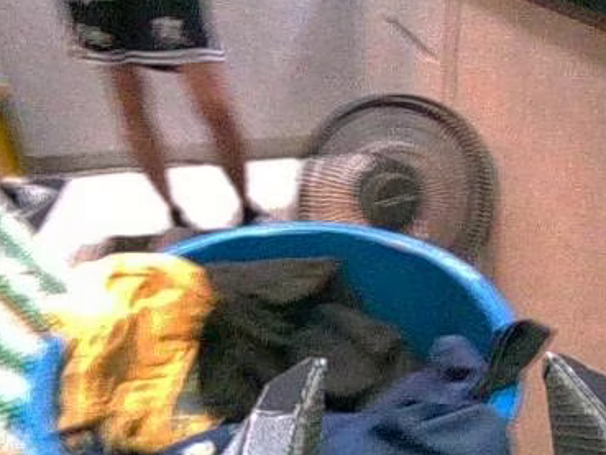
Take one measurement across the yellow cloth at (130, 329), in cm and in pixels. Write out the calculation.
True size ≈ 14.3 cm
Edges: (130, 253), (130, 450)
Apparent size = 450 - 253 = 197 px
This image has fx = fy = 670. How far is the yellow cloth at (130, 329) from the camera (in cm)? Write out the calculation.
Depth = focal length · true size / apparent size = 670 · 14.3 / 197 = 48.6 cm
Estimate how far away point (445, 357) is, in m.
0.467
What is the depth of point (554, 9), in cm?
81.7
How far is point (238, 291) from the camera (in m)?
0.505
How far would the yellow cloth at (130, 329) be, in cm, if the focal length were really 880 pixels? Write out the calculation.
Depth = focal length · true size / apparent size = 880 · 14.3 / 197 = 63.9 cm
